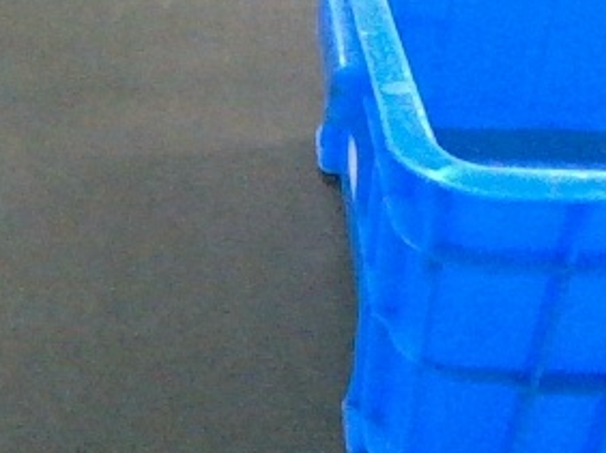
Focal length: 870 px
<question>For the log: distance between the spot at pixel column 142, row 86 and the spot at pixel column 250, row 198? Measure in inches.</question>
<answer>About 7.2 in</answer>
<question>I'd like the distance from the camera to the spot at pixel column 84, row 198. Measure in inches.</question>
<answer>About 20.8 in</answer>
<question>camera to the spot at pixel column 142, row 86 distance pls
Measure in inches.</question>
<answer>About 26.2 in</answer>
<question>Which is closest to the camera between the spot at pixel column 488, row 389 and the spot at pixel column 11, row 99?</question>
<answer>The spot at pixel column 488, row 389</answer>
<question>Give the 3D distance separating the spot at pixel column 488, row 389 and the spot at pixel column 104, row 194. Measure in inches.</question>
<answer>About 12.3 in</answer>
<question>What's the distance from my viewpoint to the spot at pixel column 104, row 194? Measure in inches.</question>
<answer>About 21.0 in</answer>
